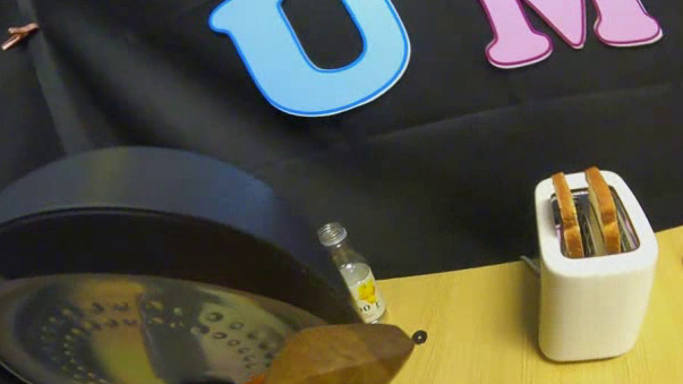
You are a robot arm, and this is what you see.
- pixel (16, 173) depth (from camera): 71 centimeters
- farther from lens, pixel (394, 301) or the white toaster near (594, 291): pixel (394, 301)
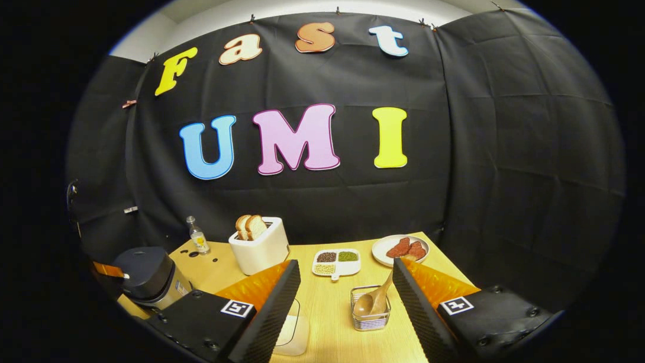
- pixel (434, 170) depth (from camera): 83 centimeters
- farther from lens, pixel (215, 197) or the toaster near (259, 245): pixel (215, 197)
